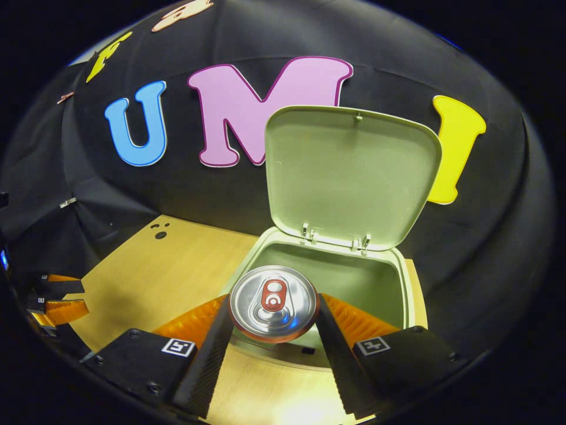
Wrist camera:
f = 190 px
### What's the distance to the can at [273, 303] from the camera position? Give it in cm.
11.7

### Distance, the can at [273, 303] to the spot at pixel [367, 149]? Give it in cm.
17.7

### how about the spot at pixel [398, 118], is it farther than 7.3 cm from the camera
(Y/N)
Y.

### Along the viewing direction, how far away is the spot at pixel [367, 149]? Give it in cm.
16.8

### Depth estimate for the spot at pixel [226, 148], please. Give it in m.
0.403

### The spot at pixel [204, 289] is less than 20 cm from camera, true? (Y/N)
N.

